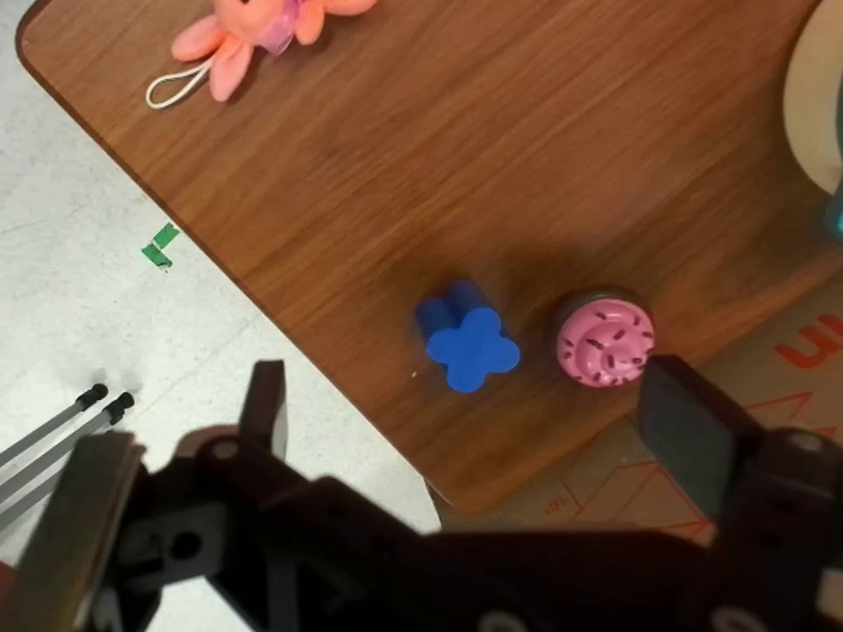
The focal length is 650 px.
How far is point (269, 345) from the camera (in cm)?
112.6
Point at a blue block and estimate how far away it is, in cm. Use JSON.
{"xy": [473, 350], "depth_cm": 29.5}
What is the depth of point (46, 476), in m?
1.051
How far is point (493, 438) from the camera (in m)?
0.360
